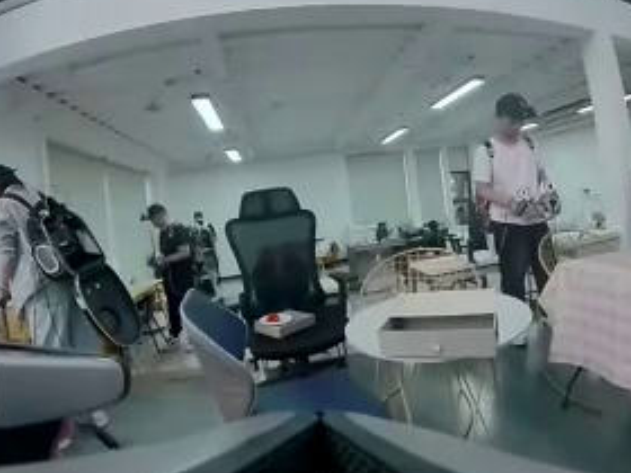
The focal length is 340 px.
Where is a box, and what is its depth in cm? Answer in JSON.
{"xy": [433, 316], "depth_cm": 71.7}
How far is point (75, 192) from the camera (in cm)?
376.9
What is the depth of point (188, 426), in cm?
173.9
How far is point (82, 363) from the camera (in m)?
0.13
